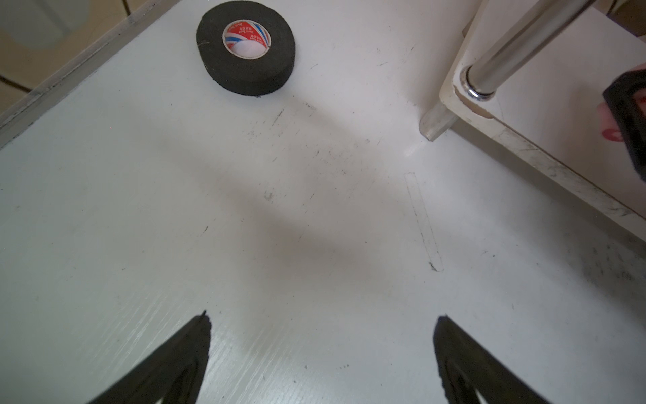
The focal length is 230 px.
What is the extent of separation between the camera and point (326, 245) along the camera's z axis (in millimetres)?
192

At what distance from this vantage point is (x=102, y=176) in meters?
0.18

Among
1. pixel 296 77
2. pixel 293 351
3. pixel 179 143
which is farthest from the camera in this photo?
pixel 296 77

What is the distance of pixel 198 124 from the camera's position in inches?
7.89

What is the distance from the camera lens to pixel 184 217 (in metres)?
0.18

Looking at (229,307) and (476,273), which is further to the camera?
(476,273)

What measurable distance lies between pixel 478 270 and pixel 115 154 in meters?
0.33

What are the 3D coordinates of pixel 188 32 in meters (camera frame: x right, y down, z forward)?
(-0.131, -0.156, 0.222)

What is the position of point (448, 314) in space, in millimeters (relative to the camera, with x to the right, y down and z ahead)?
(109, 92, 195)

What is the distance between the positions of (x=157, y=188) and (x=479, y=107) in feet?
0.85

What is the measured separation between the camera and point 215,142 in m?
0.20

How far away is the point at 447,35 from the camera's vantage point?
284 mm

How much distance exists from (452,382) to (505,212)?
212 millimetres

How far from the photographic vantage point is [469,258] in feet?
0.69

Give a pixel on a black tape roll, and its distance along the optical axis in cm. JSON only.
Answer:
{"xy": [245, 48], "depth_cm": 22.8}

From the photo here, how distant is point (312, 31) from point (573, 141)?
0.845 ft

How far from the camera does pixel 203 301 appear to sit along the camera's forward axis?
167mm

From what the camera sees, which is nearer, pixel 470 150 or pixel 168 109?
pixel 168 109
